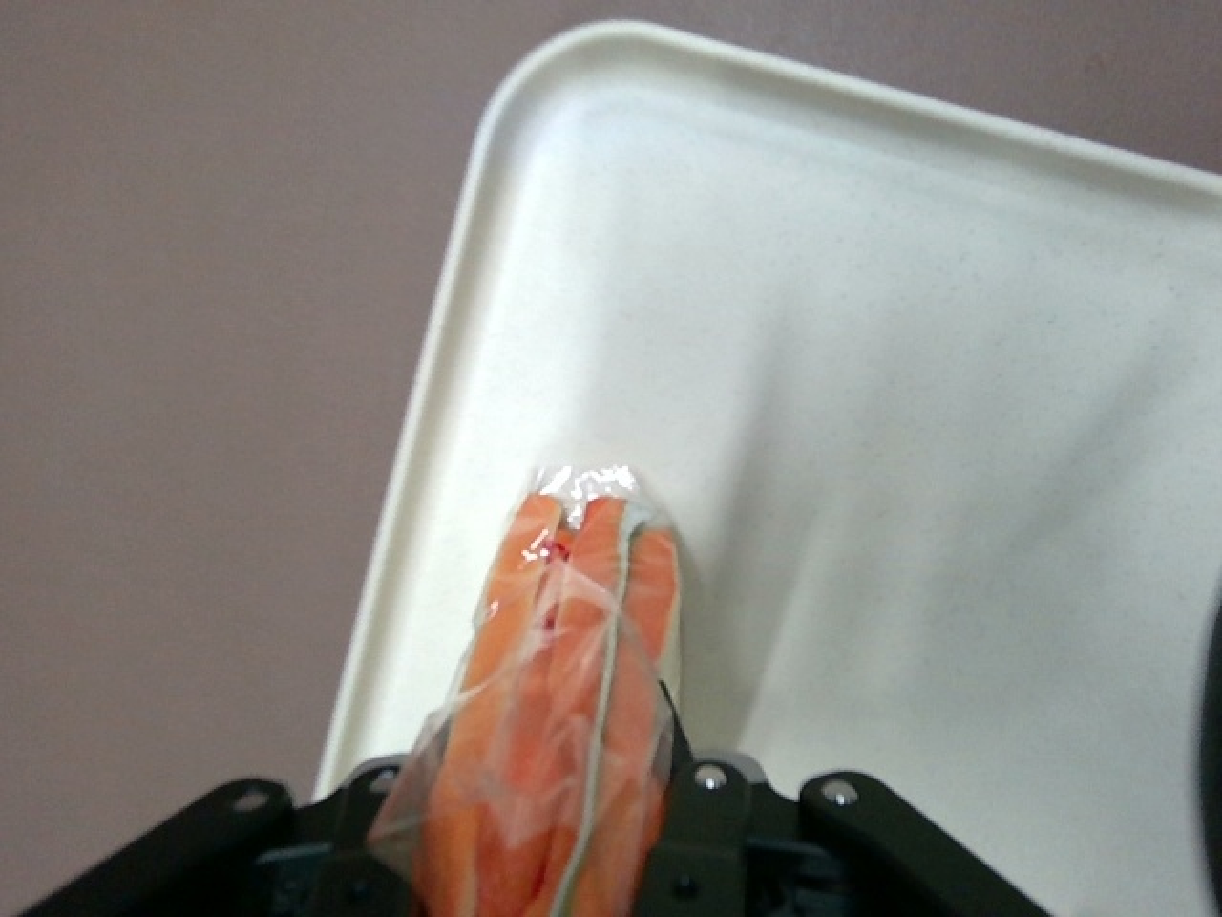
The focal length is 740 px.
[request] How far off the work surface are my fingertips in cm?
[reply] 4.5
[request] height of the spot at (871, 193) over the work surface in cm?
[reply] 0.0
